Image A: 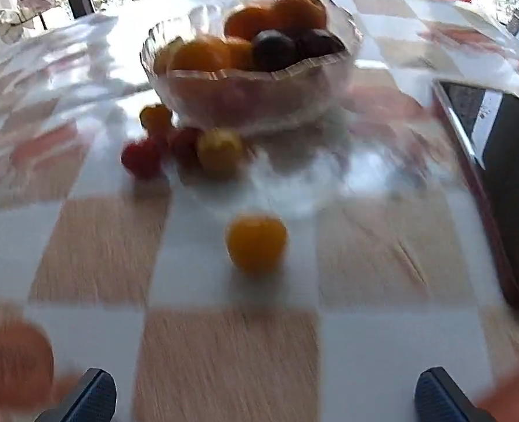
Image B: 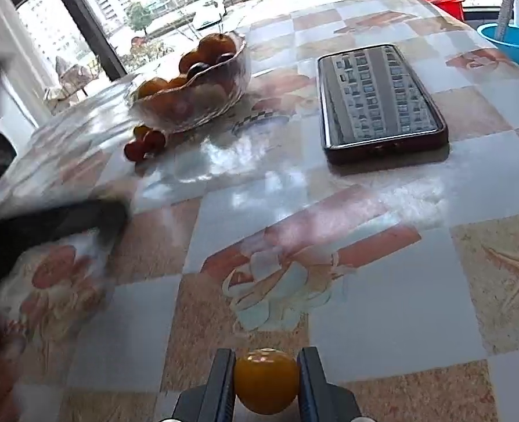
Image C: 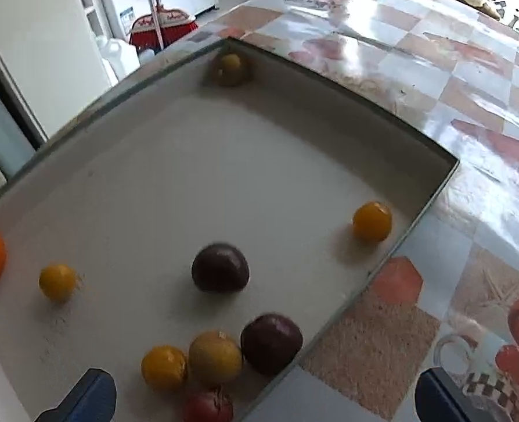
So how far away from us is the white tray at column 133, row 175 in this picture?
236 millimeters
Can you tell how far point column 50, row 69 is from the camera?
773 millimeters
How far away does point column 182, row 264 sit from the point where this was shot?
196 millimeters
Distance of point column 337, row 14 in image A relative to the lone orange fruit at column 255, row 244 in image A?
161 millimeters
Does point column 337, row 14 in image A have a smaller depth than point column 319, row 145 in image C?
Yes
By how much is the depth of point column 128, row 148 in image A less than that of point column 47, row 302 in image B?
40 millimeters
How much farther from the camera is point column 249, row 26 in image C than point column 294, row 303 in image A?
231 millimeters
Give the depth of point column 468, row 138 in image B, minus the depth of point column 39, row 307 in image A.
45 millimeters
